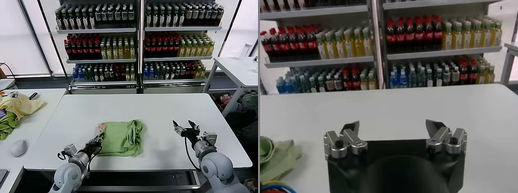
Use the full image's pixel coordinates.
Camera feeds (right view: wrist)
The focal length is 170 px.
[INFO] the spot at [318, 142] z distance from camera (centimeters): 39.5
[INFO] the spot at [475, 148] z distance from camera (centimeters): 33.7
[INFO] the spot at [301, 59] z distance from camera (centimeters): 140.4
